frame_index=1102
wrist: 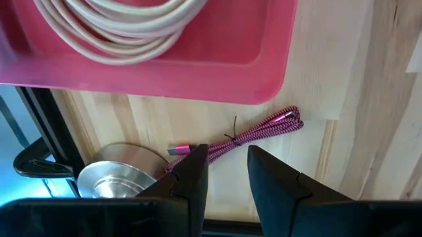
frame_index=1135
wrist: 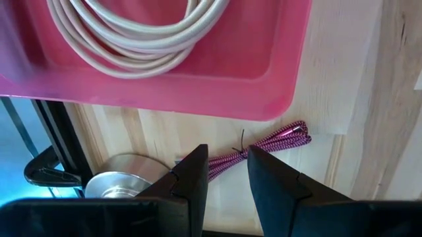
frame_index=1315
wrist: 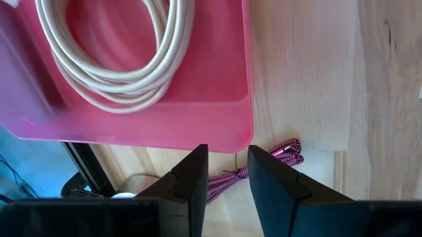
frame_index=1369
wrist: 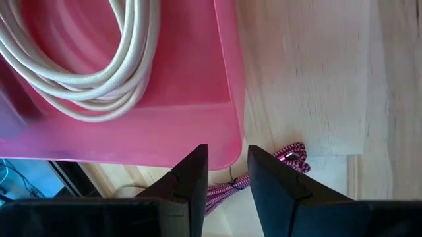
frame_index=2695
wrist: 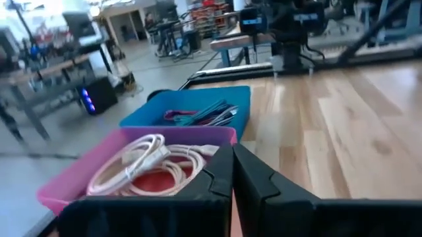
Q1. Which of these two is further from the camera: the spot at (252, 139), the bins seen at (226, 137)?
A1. the spot at (252, 139)

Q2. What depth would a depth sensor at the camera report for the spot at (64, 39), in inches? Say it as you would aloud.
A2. one hundred thirty-four inches

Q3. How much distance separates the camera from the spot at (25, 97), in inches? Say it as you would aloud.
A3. one hundred thirteen inches

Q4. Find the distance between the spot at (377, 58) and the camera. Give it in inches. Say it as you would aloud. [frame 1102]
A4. seven inches

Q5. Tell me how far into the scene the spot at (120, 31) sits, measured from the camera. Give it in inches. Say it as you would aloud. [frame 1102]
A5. six inches

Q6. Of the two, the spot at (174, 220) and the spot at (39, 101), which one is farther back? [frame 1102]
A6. the spot at (39, 101)

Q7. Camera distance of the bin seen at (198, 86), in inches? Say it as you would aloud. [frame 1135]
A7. eight inches

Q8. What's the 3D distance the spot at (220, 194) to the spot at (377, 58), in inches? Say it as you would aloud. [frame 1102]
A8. nine inches

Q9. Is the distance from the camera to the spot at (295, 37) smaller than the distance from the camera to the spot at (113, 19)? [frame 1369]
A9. yes

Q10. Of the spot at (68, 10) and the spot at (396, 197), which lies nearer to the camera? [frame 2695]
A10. the spot at (396, 197)

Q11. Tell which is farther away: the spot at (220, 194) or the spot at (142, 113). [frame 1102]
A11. the spot at (220, 194)

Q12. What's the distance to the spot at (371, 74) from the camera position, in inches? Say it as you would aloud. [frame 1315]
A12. six inches

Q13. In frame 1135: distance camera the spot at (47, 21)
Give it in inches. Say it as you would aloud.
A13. eight inches

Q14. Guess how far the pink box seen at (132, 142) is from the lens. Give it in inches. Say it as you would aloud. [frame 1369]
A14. seven inches

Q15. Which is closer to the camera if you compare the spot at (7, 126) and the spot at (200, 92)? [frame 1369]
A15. the spot at (200, 92)

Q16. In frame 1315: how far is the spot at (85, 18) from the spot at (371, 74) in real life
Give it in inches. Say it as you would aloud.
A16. ten inches

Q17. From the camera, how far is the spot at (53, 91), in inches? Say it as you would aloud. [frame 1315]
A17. ten inches

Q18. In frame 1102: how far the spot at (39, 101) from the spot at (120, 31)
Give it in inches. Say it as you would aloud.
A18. six inches

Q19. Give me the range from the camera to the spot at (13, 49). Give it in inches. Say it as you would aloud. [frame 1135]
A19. eight inches

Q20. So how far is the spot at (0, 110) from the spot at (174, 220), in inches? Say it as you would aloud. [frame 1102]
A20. fourteen inches

